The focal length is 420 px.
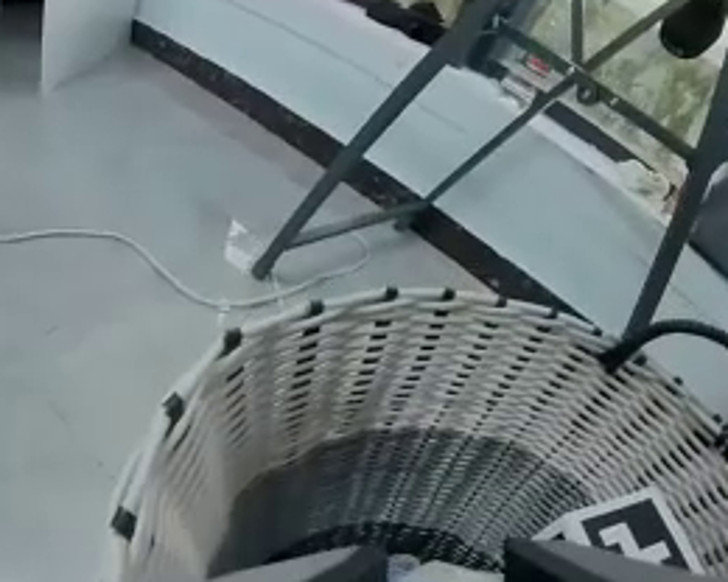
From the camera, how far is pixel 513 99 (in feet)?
3.119

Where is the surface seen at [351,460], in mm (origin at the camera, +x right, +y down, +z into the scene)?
(-13, 136, 327)

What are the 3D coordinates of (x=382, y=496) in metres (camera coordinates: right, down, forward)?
(0.013, 0.194, 0.372)

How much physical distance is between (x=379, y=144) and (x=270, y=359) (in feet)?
3.158

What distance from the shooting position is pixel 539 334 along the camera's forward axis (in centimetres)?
27.4

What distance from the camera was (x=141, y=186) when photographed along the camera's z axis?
0.872m

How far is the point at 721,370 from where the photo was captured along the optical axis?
764 millimetres

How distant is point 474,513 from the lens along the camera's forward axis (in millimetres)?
380

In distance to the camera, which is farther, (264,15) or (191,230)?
(264,15)

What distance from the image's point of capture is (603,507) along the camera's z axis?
0.598ft

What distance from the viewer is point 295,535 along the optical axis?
351 mm

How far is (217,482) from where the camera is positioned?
202mm

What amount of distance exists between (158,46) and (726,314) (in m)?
1.895

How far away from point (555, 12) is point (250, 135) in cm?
91.1

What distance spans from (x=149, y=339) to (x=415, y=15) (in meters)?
1.091

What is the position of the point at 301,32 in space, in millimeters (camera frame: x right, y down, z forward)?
(-183, -695, 1076)

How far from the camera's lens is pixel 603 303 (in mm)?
891

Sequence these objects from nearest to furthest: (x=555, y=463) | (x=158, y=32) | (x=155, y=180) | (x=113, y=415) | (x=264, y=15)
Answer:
1. (x=555, y=463)
2. (x=113, y=415)
3. (x=155, y=180)
4. (x=264, y=15)
5. (x=158, y=32)

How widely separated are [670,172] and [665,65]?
29.3 centimetres

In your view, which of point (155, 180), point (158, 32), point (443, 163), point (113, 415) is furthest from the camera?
point (158, 32)

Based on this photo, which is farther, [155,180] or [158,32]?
[158,32]

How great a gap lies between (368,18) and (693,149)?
109.3 centimetres

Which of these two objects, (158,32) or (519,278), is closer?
(519,278)
